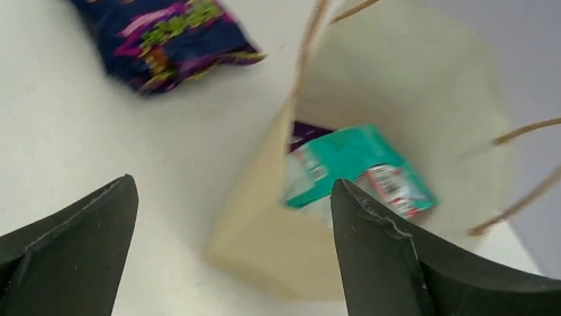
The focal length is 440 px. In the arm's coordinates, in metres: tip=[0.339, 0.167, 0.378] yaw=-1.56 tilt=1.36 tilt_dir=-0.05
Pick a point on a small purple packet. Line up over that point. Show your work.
Small purple packet: pixel (305, 131)
Spot straight below the gripper: (157, 302)
Gap right in the picture ≈ 0.158 m
Gap up in the picture ≈ 0.203 m
Picture right, in the arm's axes = (cos(yaw), sin(yaw)) = (cos(-1.56), sin(-1.56)) = (0.011, -1.000)
Picture up, in the arm's axes = (-sin(yaw), cos(yaw)) = (1.000, 0.011)
Move = gap right × picture right + gap up × picture up = 0.158 × (0.011, -1.000) + 0.203 × (1.000, 0.011) = (0.205, -0.156) m
New position = tip + move = (0.339, 0.167) + (0.205, -0.156) = (0.544, 0.011) m
Length of the move = √(0.205² + (-0.156)²) = 0.258 m
Already lined up (within 0.02 m)? 0.258 ≥ 0.02, so no
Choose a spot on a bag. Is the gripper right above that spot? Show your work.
Bag: pixel (398, 66)
Spot straight below the gripper: (157, 302)
Gap right in the picture ≈ 0.186 m
Gap up in the picture ≈ 0.193 m
Picture right, in the arm's axes = (cos(yaw), sin(yaw)) = (cos(-1.56), sin(-1.56)) = (0.011, -1.000)
Picture up, in the arm's axes = (-sin(yaw), cos(yaw)) = (1.000, 0.011)
Move = gap right × picture right + gap up × picture up = 0.186 × (0.011, -1.000) + 0.193 × (1.000, 0.011) = (0.195, -0.184) m
New position = tip + move = (0.339, 0.167) + (0.195, -0.184) = (0.534, -0.017) m
Length of the move = √(0.195² + (-0.184)²) = 0.268 m
Lined up (within 0.02 m)? 0.268 ≥ 0.02, so no
